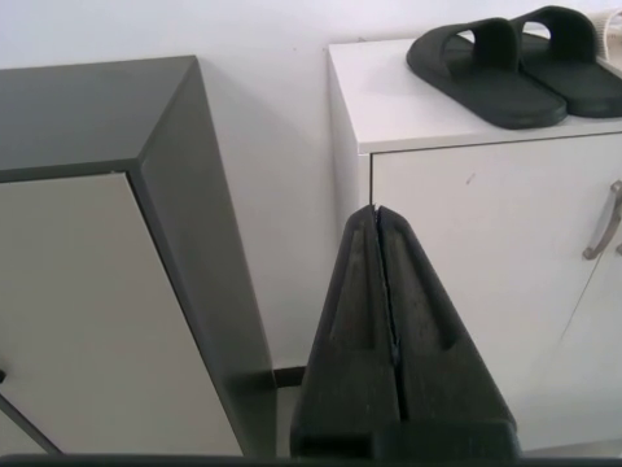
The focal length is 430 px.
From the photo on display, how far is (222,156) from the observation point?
1.952ft

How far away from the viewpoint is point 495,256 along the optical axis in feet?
1.272

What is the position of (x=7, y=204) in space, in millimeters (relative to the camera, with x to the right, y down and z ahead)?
(-228, -22, 334)

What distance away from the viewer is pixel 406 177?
32.1 centimetres

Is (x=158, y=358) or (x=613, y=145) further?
(x=158, y=358)

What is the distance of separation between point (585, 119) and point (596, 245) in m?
0.146

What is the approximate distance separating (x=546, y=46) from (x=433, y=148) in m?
0.181

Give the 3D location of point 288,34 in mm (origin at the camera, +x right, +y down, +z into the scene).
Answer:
(-25, -231, 495)

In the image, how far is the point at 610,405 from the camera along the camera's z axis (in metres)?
0.632

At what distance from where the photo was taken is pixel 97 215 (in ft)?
1.130

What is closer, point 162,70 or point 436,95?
point 436,95

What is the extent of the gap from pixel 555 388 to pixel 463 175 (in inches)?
17.09

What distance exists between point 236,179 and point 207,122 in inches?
4.10

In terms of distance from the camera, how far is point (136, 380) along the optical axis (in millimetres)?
486

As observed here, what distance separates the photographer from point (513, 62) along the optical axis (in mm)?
344

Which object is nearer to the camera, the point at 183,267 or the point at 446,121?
the point at 446,121

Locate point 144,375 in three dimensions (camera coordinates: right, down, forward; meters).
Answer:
(-0.184, 0.158, 0.480)

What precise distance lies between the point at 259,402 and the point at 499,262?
507 millimetres

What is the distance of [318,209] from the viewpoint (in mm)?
660

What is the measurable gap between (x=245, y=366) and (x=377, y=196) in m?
0.419

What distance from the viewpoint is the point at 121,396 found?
19.80 inches
